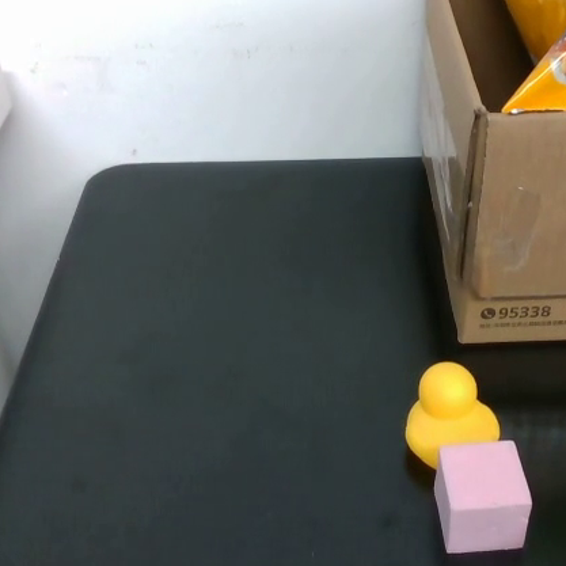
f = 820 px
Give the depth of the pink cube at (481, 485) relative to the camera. 37.5 cm
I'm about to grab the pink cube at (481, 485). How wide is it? 4.2 cm
